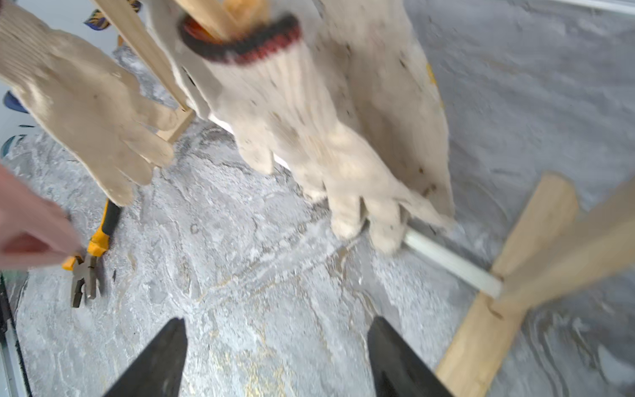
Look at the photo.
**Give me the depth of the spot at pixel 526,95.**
approximately 32.6 cm

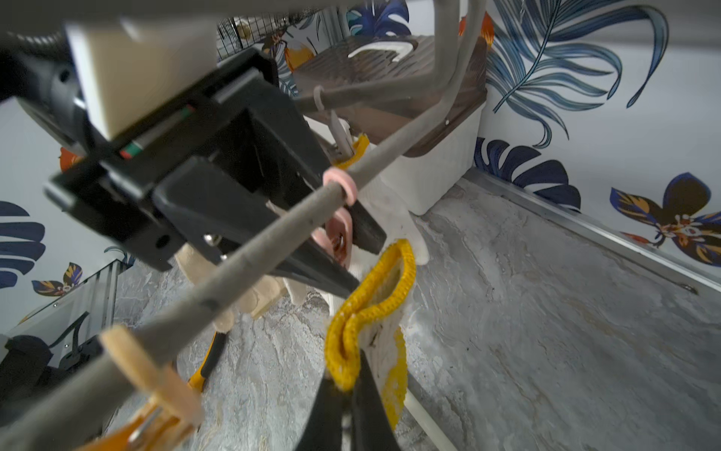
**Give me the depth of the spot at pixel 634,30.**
approximately 27.0 cm

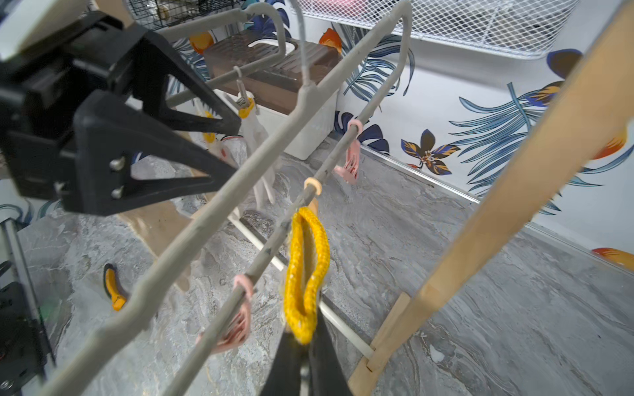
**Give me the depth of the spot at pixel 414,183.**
approximately 55.3 cm

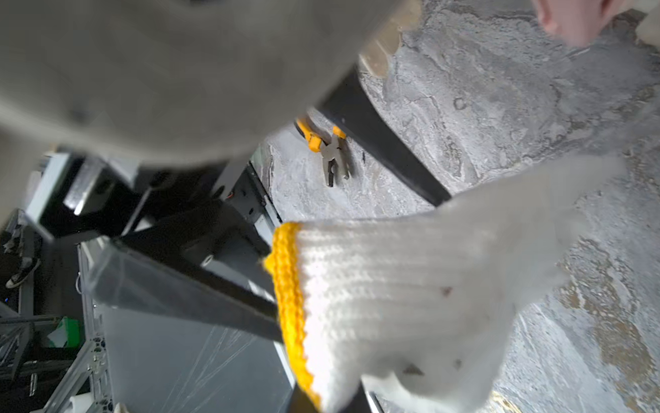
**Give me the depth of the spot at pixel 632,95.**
approximately 25.2 cm

